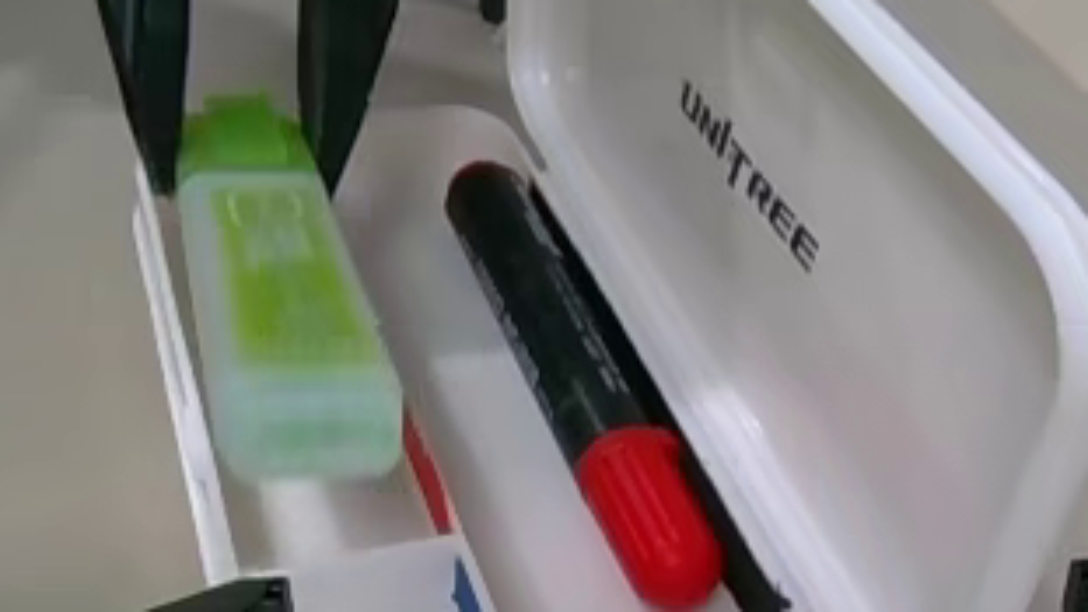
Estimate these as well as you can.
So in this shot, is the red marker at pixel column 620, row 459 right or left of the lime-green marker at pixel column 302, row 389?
Right
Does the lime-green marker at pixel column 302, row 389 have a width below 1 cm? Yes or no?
No
